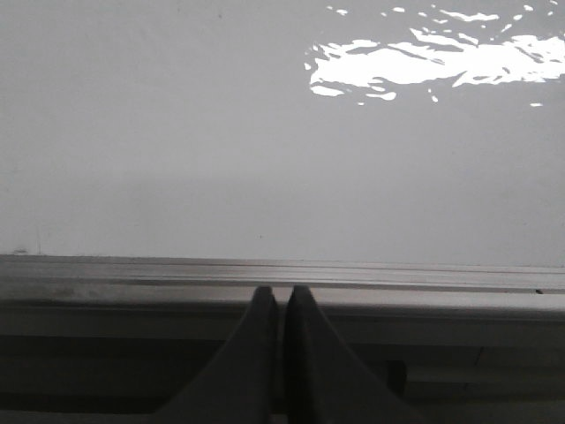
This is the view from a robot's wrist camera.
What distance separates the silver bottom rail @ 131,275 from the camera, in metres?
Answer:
0.17 metres
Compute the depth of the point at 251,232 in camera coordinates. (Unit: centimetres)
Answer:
18 centimetres
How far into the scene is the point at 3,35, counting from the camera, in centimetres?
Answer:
20 centimetres
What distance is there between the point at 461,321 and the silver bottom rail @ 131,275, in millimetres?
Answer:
130 millimetres
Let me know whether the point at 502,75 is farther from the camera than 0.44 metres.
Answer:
nope
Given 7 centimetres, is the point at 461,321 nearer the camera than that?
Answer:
nope
